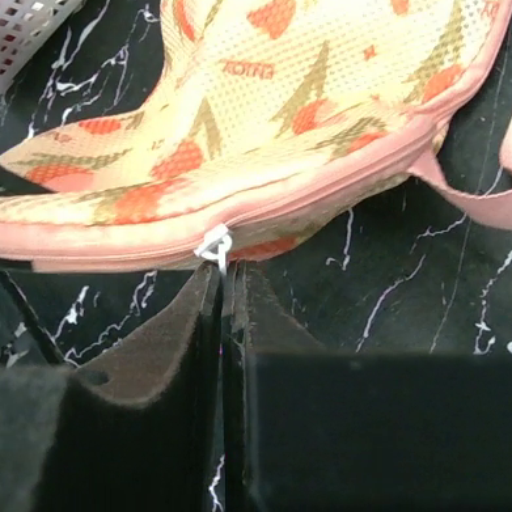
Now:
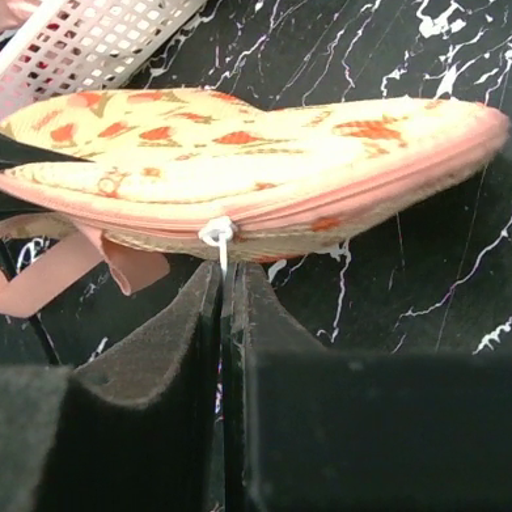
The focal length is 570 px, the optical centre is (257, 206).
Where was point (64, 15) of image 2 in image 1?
out of view
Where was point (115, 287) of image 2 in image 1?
hidden
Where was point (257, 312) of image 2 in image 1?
on the gripper
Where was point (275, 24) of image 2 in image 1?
out of view
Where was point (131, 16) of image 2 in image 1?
out of view
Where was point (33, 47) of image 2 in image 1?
out of view
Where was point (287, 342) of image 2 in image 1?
on the gripper
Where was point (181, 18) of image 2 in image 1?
out of view
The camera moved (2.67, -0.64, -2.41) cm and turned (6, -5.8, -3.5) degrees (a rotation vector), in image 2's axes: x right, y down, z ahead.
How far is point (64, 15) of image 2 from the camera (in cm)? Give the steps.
In image 1: out of view, so can't triangulate
Depth ≈ 36.5 cm
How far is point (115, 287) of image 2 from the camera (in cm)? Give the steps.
In image 1: hidden, so can't triangulate
Depth ≈ 38.6 cm
